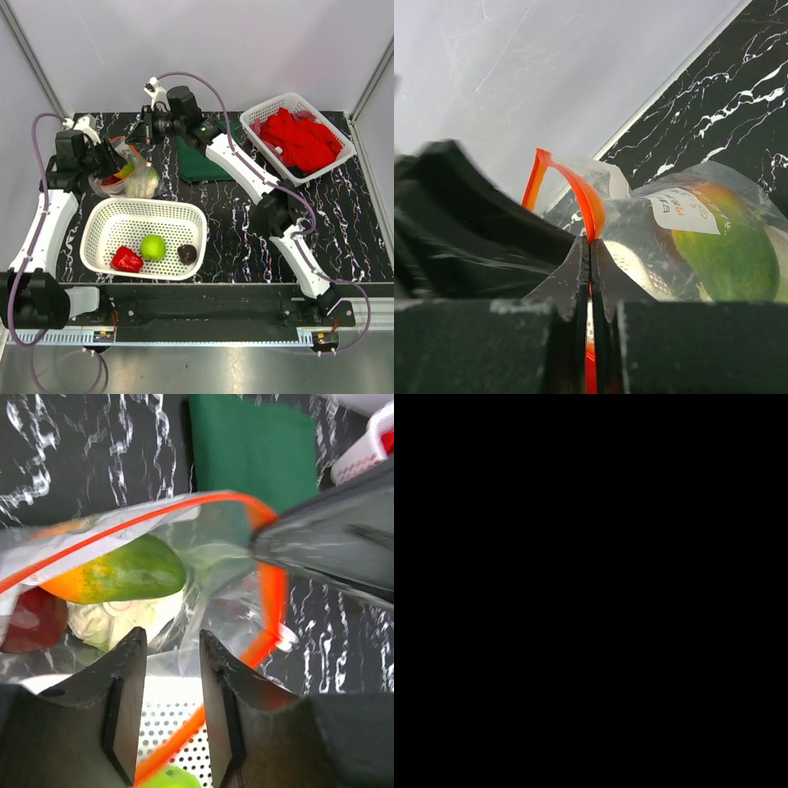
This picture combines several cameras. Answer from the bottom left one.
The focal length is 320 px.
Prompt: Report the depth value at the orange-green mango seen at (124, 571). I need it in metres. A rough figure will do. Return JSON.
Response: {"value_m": 0.22}

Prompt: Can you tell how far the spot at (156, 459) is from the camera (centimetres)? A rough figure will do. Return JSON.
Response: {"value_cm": 41}

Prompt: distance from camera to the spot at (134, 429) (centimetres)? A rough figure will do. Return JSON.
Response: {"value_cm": 40}

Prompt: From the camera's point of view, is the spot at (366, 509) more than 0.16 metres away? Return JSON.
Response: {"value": false}

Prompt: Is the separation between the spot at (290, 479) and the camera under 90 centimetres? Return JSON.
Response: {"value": true}

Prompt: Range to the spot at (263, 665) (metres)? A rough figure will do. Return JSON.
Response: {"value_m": 0.46}

